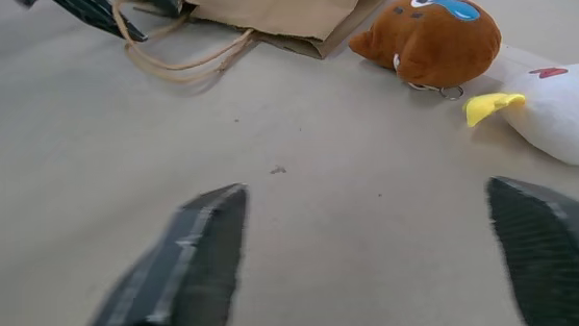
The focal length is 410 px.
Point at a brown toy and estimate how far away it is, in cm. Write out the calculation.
Location: (435, 38)
Edge pixels: (384, 9), (485, 70)
Size in the image = sqrt((485 - 384)**2 + (70 - 9)**2) = 118 px
True size ~ 7.8 cm
Distance = focal length * true size / size in the image = 410 * 7.8 / 118 = 27.1 cm
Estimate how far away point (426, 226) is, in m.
0.196
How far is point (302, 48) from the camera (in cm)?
31.7
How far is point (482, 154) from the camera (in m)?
0.235
